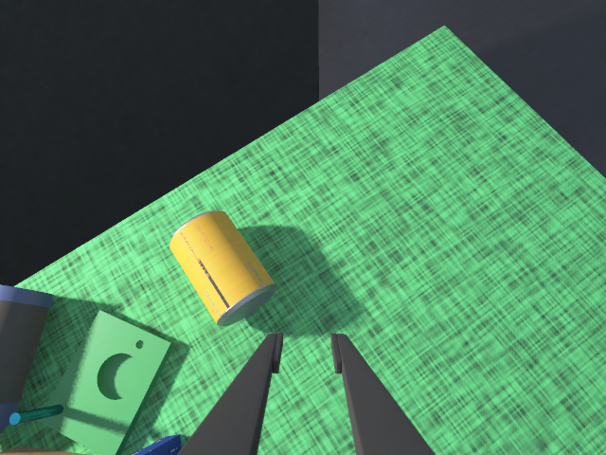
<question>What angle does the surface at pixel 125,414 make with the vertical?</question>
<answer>90°</answer>
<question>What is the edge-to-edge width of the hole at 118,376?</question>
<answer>4.8 cm</answer>
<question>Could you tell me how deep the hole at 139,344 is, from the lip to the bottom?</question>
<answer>0.4 cm</answer>
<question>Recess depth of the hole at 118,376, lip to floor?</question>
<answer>1.1 cm</answer>
